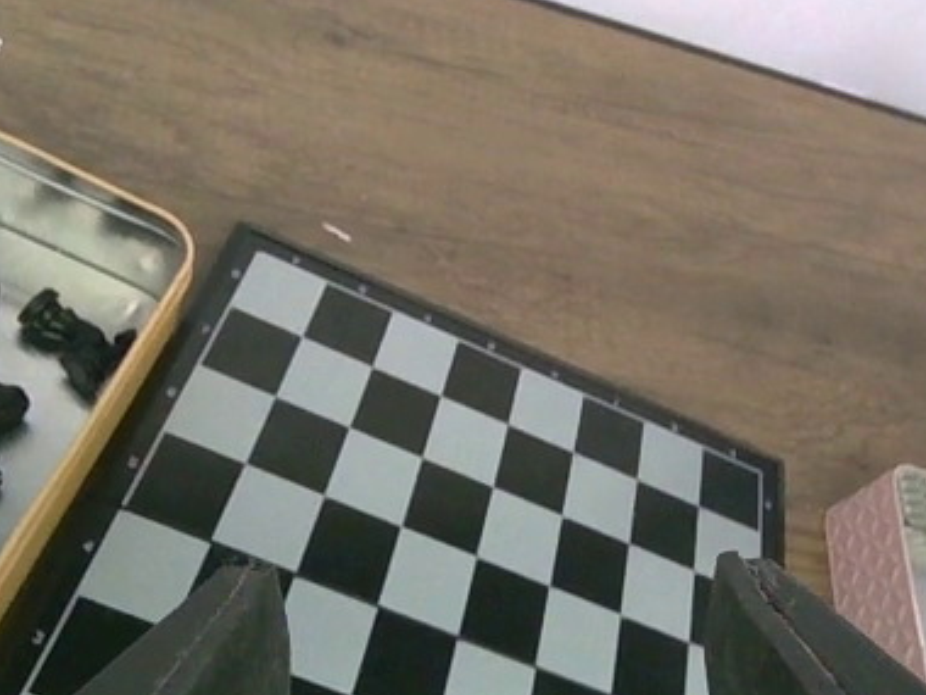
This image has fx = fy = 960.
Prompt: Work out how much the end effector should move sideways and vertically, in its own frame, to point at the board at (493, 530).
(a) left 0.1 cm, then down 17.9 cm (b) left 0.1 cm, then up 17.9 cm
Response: a

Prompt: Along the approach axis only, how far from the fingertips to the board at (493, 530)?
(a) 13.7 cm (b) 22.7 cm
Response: b

